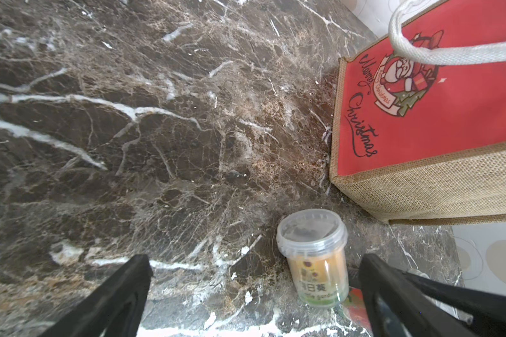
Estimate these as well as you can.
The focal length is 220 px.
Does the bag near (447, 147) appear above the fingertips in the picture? yes
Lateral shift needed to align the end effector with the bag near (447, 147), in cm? right by 20.2 centimeters
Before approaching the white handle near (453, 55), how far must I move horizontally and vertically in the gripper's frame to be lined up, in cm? right by 19.5 centimeters; up by 6.7 centimeters
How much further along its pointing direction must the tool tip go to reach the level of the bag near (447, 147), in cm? 13.7 centimeters
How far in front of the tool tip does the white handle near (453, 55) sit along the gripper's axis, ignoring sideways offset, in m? 0.161 meters
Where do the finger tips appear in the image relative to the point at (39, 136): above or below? below
